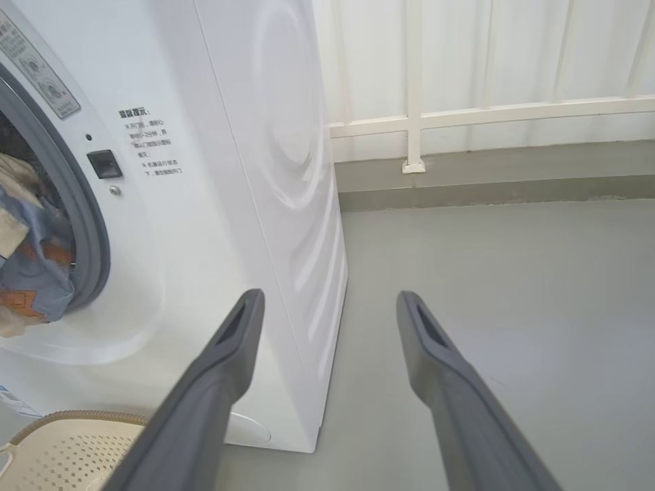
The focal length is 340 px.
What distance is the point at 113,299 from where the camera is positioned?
34.8 centimetres

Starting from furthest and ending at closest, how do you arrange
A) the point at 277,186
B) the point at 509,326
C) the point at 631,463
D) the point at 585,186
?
the point at 585,186, the point at 509,326, the point at 631,463, the point at 277,186

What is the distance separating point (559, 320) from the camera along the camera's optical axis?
23.66 inches

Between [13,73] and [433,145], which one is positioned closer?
[13,73]

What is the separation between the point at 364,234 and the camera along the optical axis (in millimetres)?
946

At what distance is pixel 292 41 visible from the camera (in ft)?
1.26

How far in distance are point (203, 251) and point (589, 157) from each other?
1145 millimetres

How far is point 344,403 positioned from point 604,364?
1.345ft

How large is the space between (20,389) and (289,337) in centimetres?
46.9

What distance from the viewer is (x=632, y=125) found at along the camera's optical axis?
0.97m

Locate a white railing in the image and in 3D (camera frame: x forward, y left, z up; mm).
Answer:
[497,110], at (910, -463, 368)

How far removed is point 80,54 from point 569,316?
75.7 centimetres

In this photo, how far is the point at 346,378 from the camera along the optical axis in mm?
568

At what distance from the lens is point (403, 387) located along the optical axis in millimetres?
537

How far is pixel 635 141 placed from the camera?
100.5 cm

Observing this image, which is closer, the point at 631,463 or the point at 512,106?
the point at 631,463

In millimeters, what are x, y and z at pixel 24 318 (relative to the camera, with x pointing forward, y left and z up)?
(330, 314, -76)

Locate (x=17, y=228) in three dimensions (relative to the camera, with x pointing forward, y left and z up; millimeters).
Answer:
(286, 279, 16)
